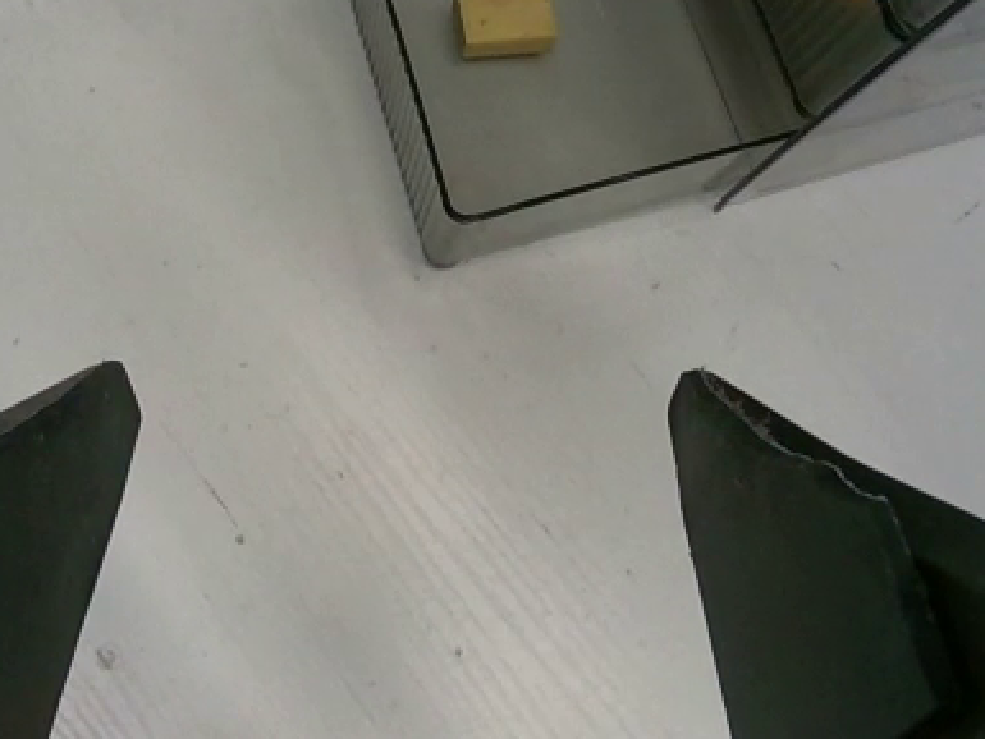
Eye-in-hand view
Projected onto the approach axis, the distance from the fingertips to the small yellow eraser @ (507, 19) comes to 20.5 cm.
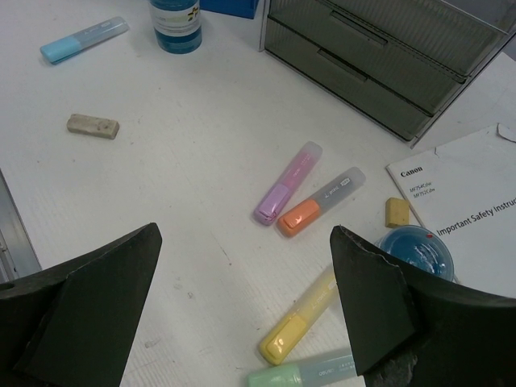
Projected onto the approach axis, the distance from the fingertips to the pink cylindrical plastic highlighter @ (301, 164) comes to 17.7 cm.
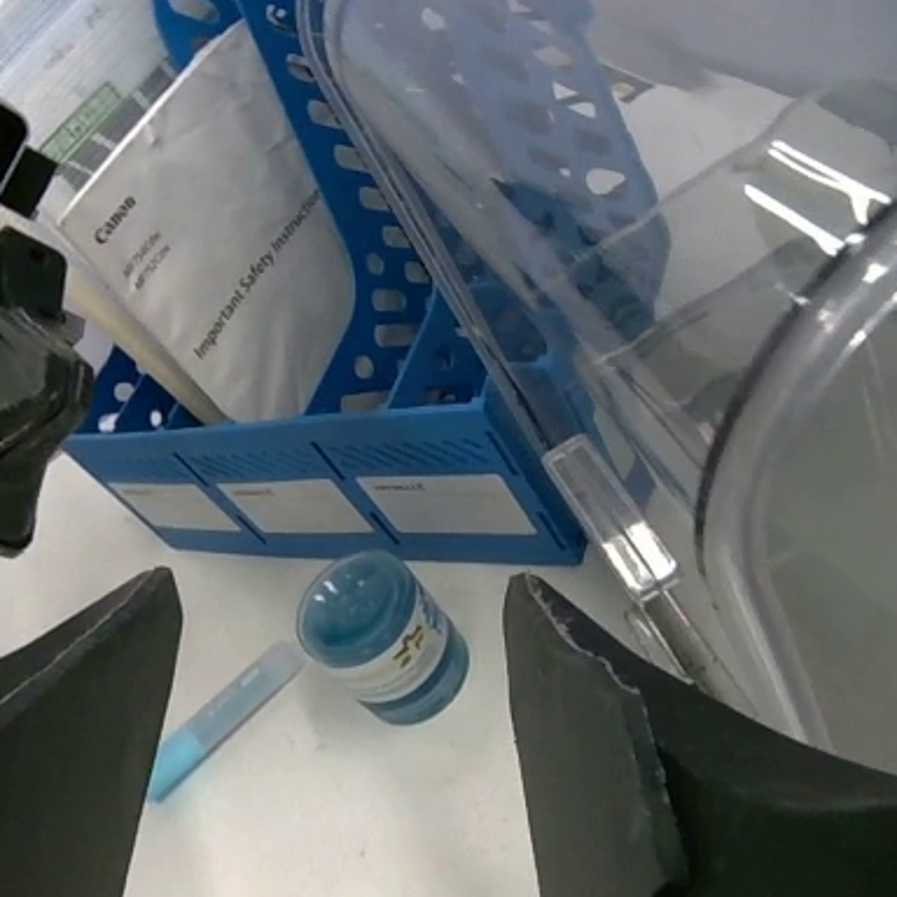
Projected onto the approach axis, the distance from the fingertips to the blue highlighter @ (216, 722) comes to 14.6 cm.
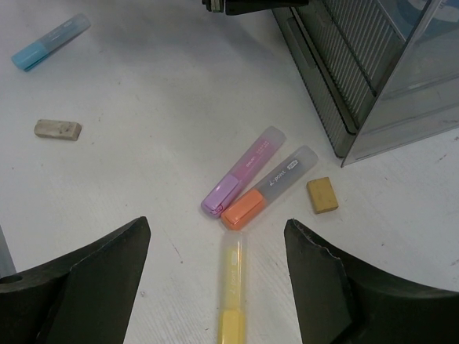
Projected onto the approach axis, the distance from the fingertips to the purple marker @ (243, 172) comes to 13.5 cm.
